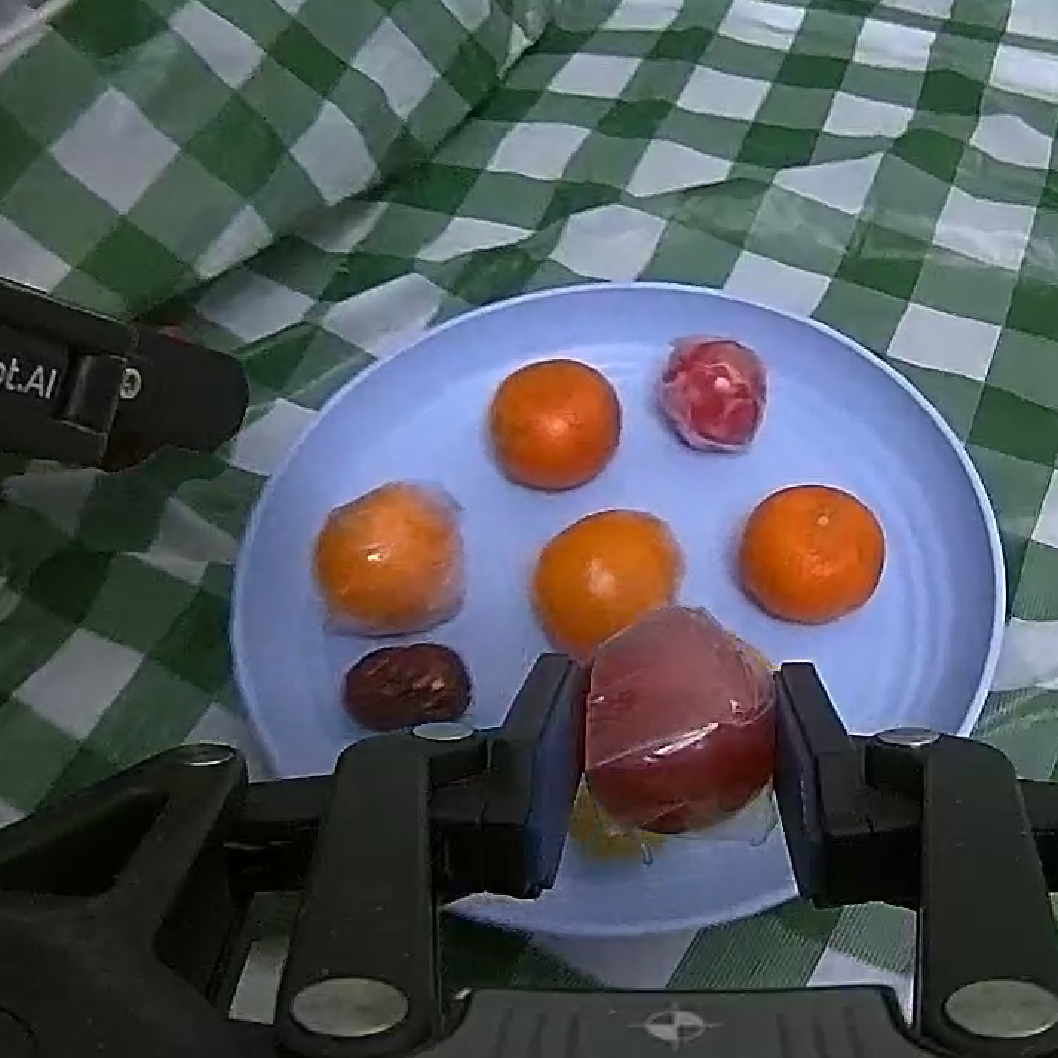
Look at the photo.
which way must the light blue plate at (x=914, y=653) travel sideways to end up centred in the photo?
Left.
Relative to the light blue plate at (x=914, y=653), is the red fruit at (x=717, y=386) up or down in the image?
Up.
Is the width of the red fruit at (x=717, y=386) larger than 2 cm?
Yes.
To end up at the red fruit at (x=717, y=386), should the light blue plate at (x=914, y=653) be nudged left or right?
Left.
